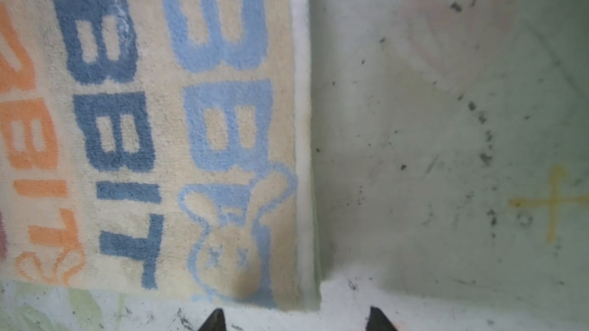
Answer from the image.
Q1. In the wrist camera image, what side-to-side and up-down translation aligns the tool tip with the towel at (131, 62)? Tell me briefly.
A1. 2.6 inches left and 3.3 inches up in the gripper's frame.

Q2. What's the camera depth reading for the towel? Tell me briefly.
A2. Estimated at 4.0 inches.

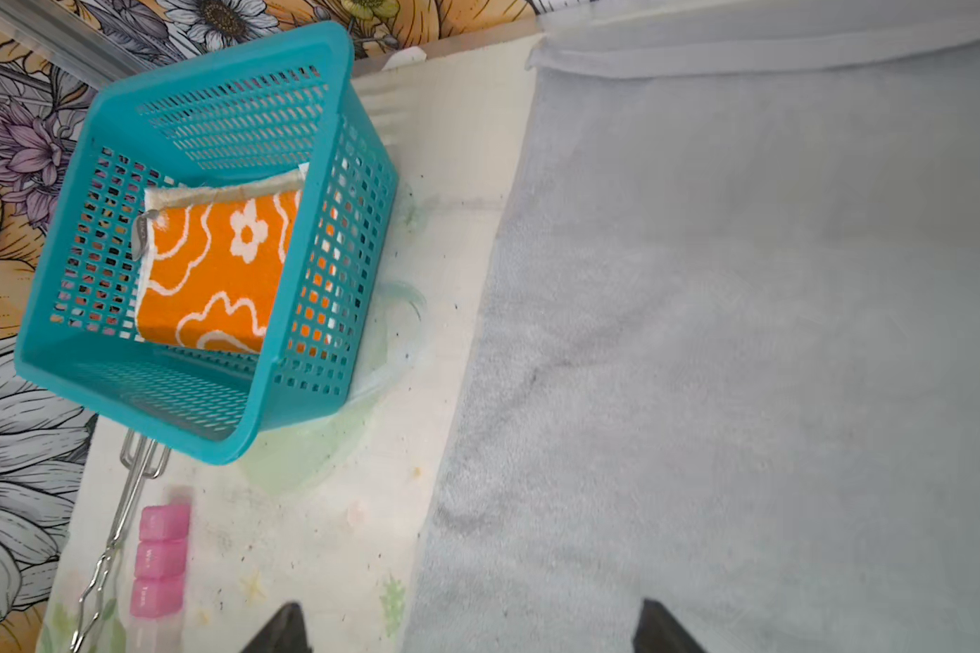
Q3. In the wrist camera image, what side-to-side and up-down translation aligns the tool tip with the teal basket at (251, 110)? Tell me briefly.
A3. 6.9 inches left and 3.2 inches up in the gripper's frame.

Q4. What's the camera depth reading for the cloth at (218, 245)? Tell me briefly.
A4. Estimated at 16.7 inches.

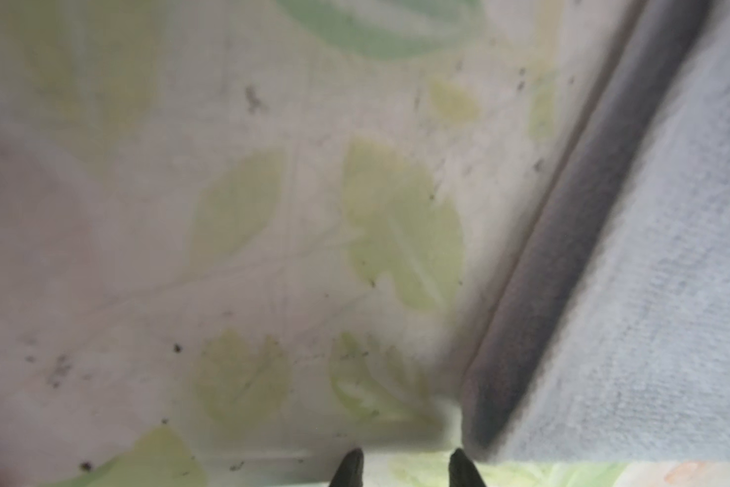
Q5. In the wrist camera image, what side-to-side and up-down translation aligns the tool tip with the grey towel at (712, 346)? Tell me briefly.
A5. 3.4 inches right and 1.3 inches up in the gripper's frame.

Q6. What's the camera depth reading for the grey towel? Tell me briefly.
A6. Estimated at 3.6 inches.

